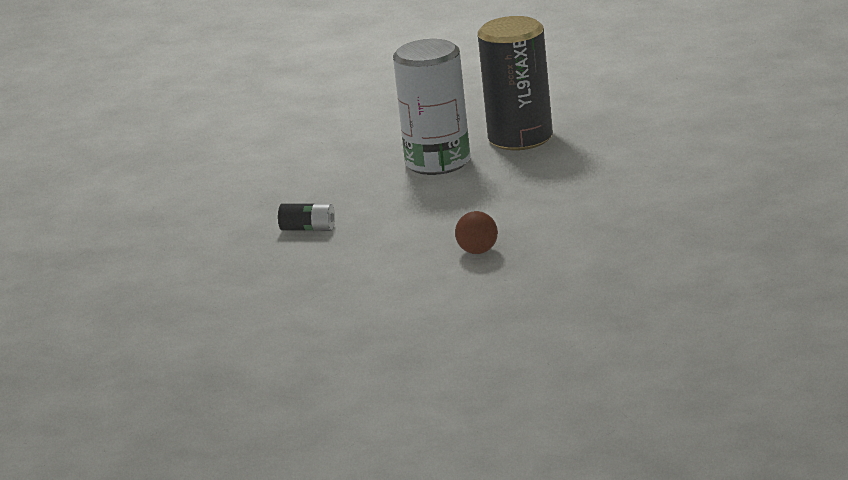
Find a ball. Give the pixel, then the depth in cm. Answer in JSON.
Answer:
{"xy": [476, 232], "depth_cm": 254.9}

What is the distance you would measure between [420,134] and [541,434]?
55.5cm

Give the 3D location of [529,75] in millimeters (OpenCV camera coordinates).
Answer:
(105, -163, 2750)

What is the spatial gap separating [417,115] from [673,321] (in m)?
0.430

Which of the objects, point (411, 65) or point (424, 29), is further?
point (424, 29)

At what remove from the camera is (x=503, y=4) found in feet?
10.410

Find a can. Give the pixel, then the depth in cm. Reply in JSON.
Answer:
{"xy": [515, 82], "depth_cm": 275.0}

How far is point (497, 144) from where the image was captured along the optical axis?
2789mm

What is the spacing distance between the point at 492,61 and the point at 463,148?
0.298 feet

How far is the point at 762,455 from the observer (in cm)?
218.4

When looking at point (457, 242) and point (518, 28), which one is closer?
point (457, 242)

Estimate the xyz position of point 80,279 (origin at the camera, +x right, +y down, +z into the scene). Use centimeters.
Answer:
(-32.3, 3.7, 261.1)

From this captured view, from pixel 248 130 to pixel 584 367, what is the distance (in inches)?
26.75

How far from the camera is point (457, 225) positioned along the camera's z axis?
256.2 centimetres

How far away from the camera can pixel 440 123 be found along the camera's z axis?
2.724 m

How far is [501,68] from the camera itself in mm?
2746

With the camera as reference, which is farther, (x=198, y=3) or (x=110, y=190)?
(x=198, y=3)

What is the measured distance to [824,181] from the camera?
264.2 centimetres

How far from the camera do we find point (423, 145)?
273.5 centimetres
